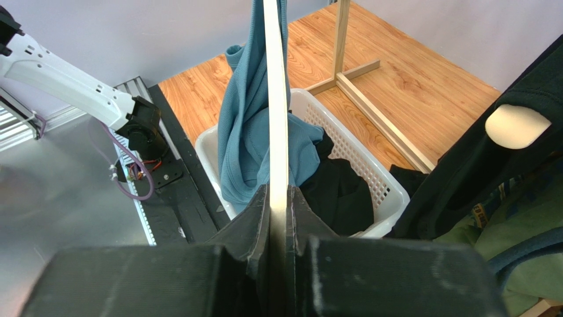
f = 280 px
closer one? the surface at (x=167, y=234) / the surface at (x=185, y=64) the surface at (x=167, y=234)
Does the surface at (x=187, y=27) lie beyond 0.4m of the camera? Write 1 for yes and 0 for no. 1
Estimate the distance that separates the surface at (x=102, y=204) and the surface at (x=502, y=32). 0.966m
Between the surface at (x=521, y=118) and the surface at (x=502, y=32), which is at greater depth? the surface at (x=502, y=32)
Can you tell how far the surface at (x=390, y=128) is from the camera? 0.619m
